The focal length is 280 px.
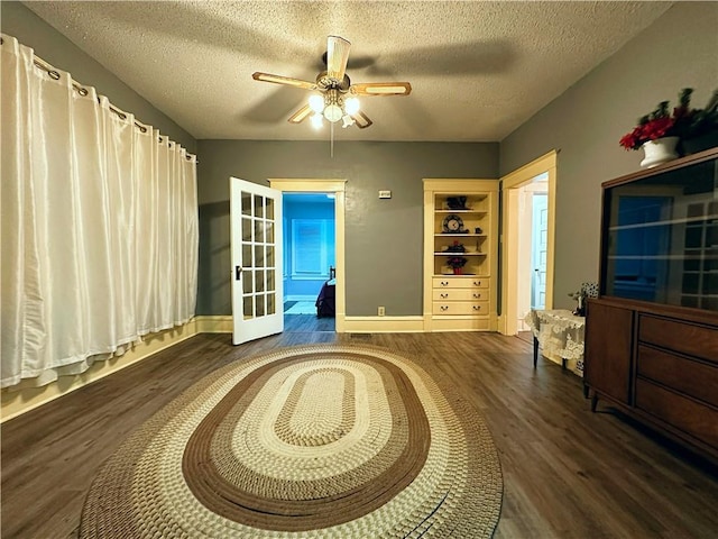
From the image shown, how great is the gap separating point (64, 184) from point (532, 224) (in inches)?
186

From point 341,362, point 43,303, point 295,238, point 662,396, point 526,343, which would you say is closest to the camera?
point 662,396

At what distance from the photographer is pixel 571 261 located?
2.49 m

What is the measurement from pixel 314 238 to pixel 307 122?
3.89 metres

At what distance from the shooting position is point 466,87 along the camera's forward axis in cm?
249

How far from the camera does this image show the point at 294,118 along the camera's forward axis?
2471 millimetres

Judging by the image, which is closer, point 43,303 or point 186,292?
point 43,303

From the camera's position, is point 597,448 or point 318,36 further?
point 318,36

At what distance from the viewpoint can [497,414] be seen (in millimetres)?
1737

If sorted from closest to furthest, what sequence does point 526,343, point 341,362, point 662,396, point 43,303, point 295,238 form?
1. point 662,396
2. point 43,303
3. point 341,362
4. point 526,343
5. point 295,238

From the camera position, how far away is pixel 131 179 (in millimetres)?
2398

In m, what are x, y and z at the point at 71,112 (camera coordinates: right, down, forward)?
(-1.93, -1.05, 1.86)

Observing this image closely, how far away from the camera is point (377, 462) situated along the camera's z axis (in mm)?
1318

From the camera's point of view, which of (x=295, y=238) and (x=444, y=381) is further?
(x=295, y=238)

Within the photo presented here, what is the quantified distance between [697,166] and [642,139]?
0.37m

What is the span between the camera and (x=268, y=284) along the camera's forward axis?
365cm

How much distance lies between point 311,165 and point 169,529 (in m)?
3.61

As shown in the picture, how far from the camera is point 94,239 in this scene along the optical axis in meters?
2.06

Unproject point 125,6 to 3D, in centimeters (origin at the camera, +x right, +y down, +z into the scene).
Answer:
(-146, -164, 172)

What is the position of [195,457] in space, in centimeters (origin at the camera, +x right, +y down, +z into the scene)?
(-79, 91, 135)

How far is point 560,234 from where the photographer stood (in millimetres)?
2621

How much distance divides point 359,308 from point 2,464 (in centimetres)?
305

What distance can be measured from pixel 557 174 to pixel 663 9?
1.18 m
